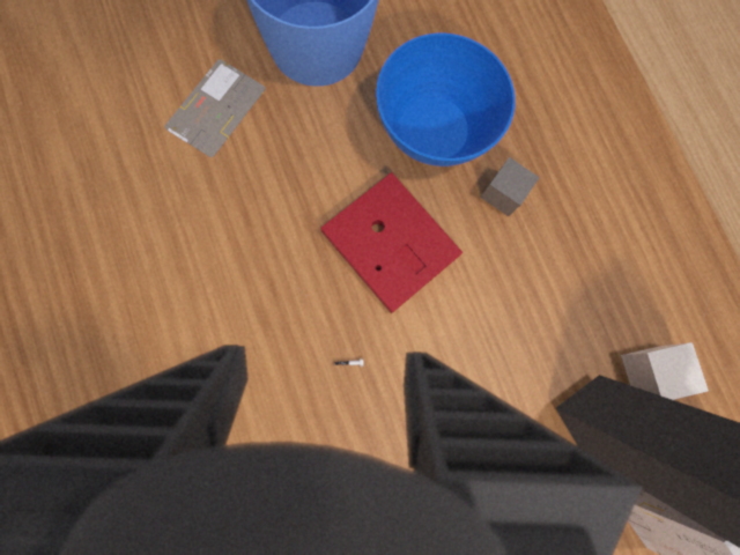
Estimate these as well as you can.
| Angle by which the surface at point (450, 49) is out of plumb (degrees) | 15 |
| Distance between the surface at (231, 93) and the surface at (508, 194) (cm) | 27 |
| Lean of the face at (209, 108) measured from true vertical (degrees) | 90 |
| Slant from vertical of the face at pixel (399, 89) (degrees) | 28 |
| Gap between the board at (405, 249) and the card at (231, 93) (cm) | 12 |
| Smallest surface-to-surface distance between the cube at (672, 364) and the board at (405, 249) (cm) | 17 |
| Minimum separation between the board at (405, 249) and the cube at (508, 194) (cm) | 5 |
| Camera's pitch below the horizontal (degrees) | 78 |
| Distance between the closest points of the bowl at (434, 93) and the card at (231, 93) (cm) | 12 |
